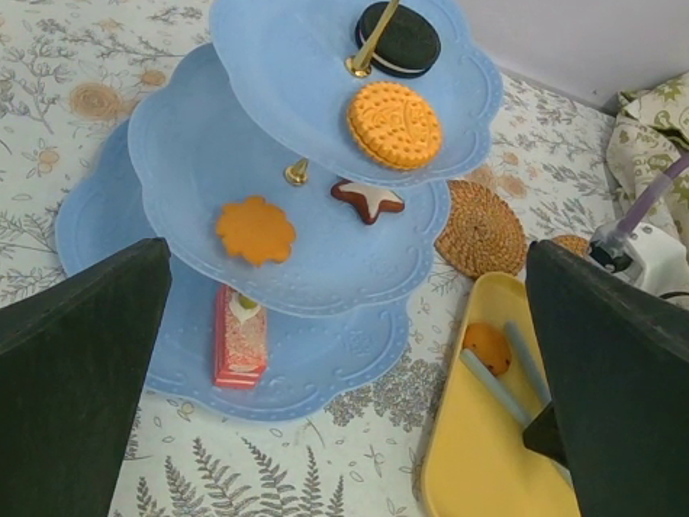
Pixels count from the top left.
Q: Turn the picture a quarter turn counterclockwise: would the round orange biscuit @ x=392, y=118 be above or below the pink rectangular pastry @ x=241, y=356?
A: above
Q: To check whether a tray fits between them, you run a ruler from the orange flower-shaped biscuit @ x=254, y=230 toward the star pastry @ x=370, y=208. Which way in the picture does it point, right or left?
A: right
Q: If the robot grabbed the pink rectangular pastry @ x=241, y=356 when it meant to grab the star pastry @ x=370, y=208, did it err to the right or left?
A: left
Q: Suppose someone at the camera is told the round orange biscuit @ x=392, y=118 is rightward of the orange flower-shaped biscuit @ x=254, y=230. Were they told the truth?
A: yes
